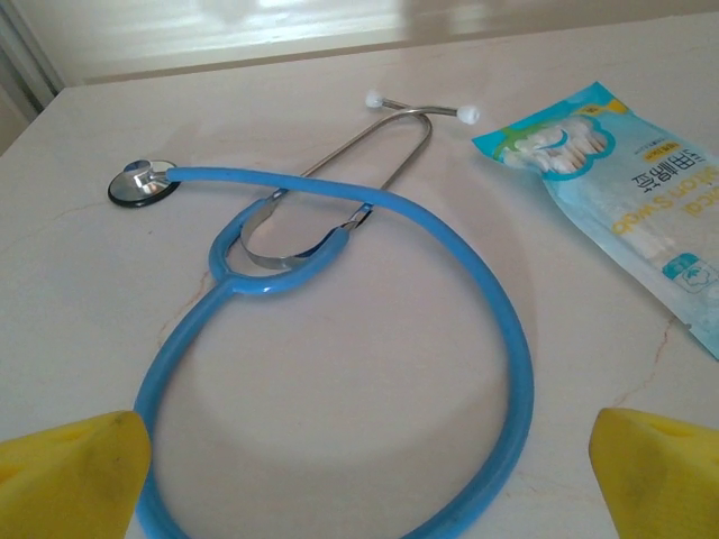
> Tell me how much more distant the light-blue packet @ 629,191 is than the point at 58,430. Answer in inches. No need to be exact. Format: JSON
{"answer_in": 5}
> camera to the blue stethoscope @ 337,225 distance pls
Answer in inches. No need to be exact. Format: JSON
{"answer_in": 9}
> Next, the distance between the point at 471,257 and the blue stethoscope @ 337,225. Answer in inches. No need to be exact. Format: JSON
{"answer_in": 3}
